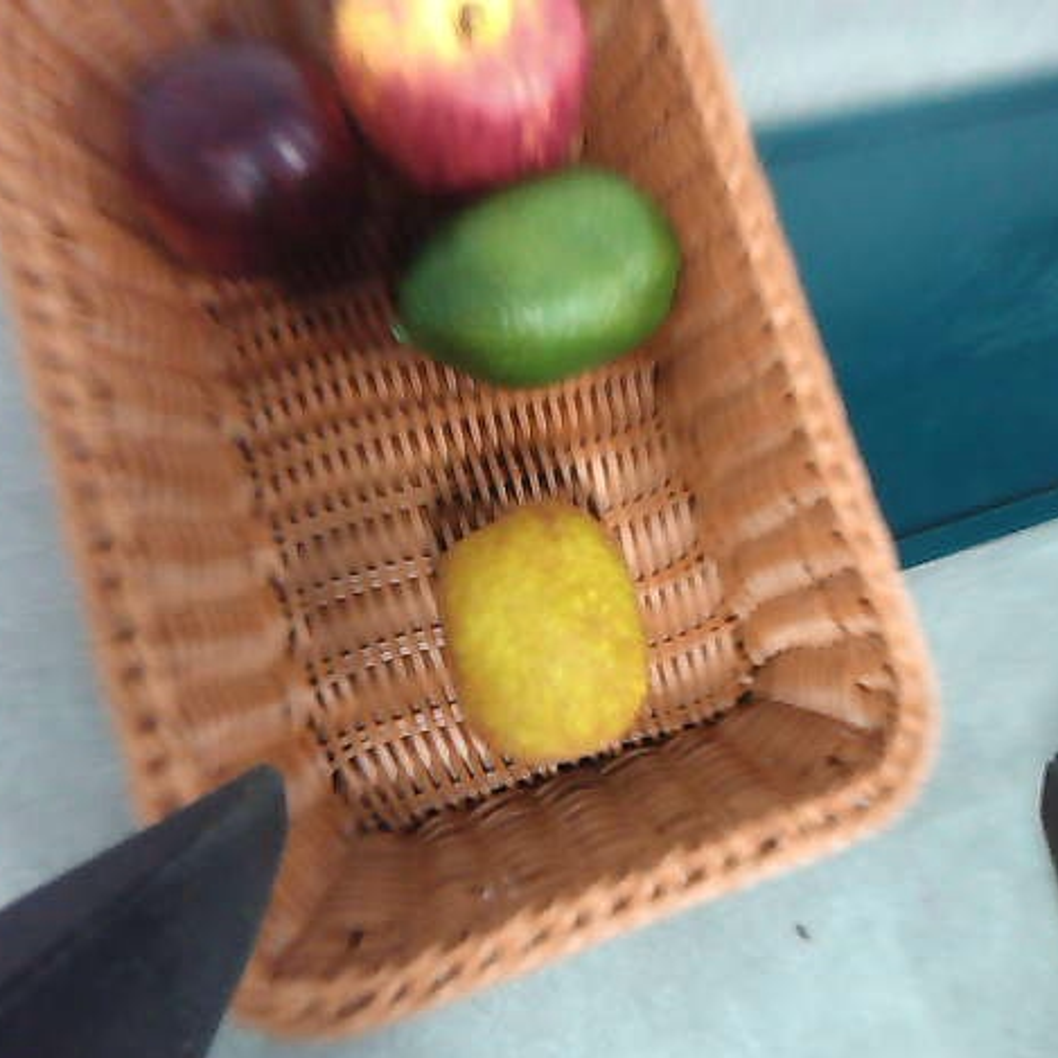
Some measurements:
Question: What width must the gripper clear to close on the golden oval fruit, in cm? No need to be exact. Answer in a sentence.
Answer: That'd be about 5 centimeters.

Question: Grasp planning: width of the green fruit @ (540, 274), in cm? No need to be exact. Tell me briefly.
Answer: The green fruit @ (540, 274): about 5 centimeters.

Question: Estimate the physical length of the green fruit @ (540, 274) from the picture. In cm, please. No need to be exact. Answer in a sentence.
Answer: I'd guess 8 centimeters.

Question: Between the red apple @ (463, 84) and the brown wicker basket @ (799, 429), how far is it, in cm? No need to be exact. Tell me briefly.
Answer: Around 13 centimeters, point to point.

